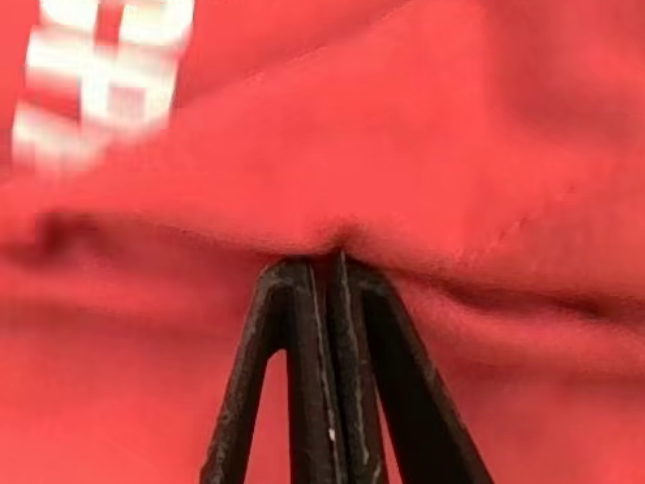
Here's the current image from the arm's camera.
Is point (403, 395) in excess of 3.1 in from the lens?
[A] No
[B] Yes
B

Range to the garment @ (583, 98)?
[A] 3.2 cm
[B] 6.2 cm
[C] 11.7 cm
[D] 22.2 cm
C

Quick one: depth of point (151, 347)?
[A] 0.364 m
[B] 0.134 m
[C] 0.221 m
B

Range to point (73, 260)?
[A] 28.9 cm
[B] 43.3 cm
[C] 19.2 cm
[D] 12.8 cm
D

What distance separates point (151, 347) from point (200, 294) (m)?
0.014 m.

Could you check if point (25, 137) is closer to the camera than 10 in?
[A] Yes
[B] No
A

